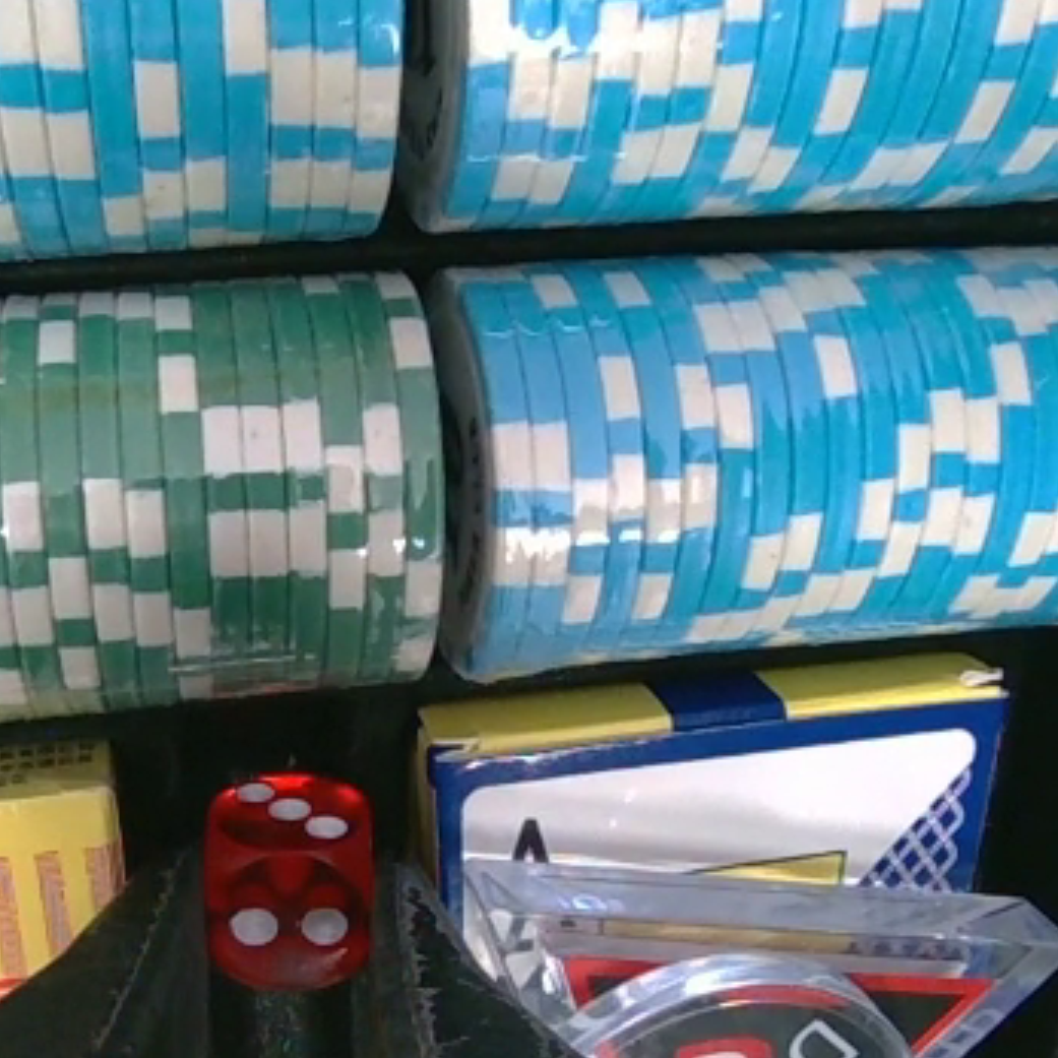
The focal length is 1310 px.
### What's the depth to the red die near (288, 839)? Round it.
Around 13 centimetres.

